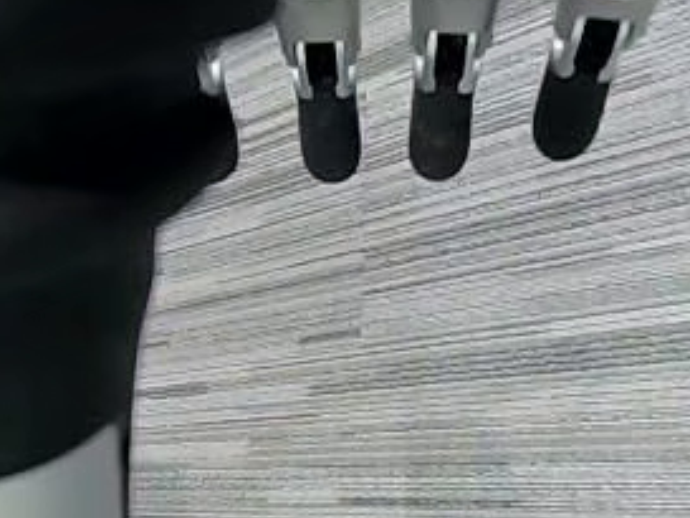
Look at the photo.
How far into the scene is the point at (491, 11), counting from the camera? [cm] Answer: That's 16.0 cm.
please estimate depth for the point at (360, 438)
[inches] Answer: 29.1 in, roughly.
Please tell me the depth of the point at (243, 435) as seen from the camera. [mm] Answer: The depth is 827 mm.
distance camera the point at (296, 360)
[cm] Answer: Roughly 80.6 cm from the viewpoint.
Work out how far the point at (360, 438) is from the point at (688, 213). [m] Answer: My estimate is 0.335 m.
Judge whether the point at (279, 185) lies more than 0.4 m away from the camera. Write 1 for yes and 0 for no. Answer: 1
